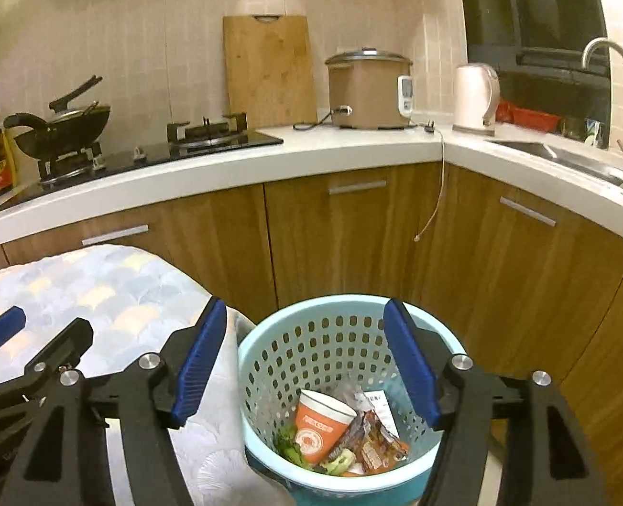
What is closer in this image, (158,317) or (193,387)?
(193,387)

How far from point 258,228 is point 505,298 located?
568mm

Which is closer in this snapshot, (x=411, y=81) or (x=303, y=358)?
(x=303, y=358)

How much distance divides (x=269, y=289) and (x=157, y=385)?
1.886 ft

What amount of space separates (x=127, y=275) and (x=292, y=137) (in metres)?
0.477

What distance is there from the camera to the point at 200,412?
0.667 feet

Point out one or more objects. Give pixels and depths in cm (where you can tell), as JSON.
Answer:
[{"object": "wok", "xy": [65, 122]}, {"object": "light blue perforated basket", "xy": [261, 351], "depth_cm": 34.9}, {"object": "white counter", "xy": [309, 151], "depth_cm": 52.2}, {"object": "orange paper cup", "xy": [321, 423], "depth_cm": 37.5}]

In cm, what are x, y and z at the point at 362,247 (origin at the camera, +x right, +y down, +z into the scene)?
(12.0, -1.2, 68.9)

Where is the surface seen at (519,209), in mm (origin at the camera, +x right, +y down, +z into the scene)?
(418, -80, 479)

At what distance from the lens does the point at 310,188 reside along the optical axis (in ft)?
1.866

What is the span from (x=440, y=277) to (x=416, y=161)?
0.337m

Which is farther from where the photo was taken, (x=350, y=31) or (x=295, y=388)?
(x=350, y=31)

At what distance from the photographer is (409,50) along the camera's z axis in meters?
0.972

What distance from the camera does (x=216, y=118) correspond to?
36.25 inches

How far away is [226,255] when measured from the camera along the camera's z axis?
0.566 meters

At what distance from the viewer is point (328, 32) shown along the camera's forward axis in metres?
0.906

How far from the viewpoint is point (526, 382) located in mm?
68

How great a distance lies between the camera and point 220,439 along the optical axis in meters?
0.185
